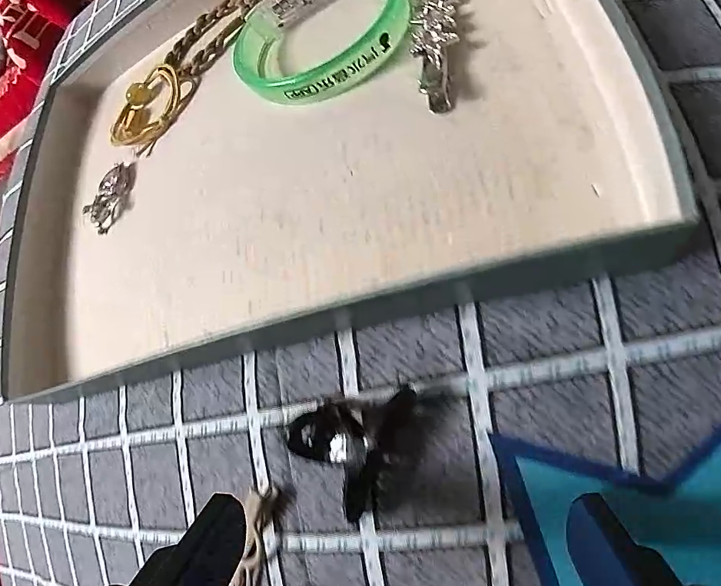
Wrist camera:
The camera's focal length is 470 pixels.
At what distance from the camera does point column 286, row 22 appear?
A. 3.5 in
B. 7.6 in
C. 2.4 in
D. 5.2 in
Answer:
B
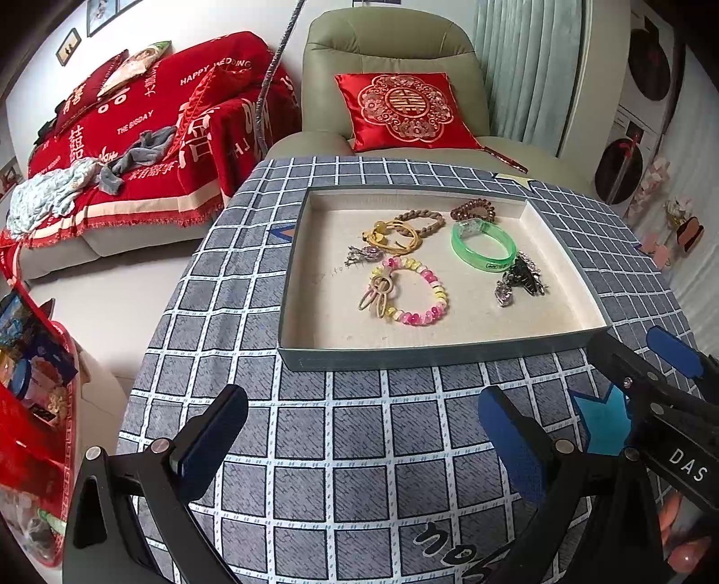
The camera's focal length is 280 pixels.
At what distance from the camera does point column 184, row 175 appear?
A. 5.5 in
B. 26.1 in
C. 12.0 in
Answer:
B
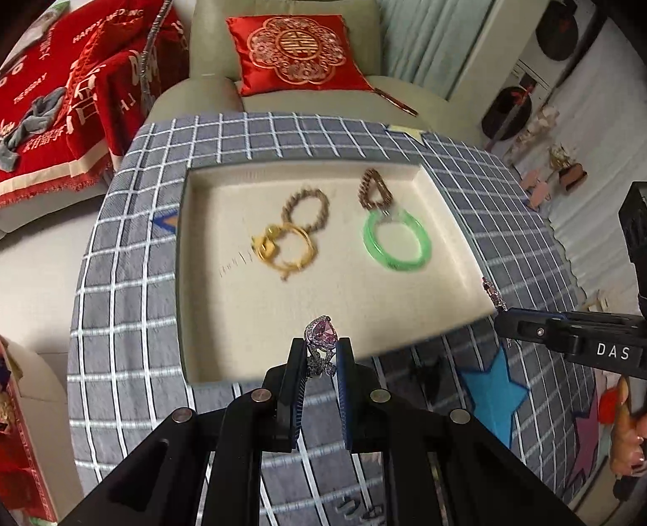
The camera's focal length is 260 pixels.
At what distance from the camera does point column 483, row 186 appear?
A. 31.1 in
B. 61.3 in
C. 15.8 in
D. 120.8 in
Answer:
C
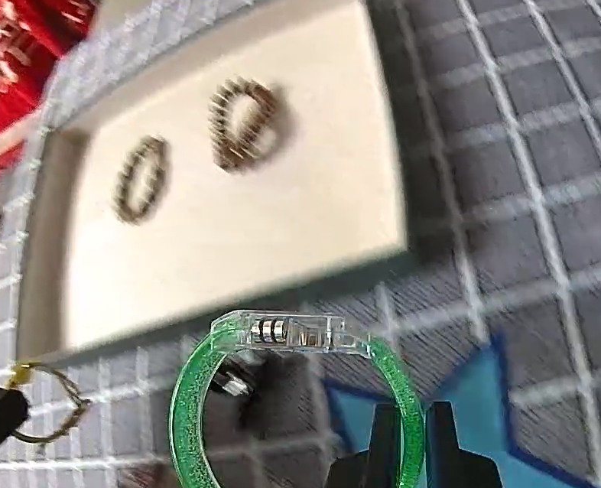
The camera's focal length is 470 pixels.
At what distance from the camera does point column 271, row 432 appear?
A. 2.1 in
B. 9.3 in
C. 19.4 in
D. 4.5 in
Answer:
B
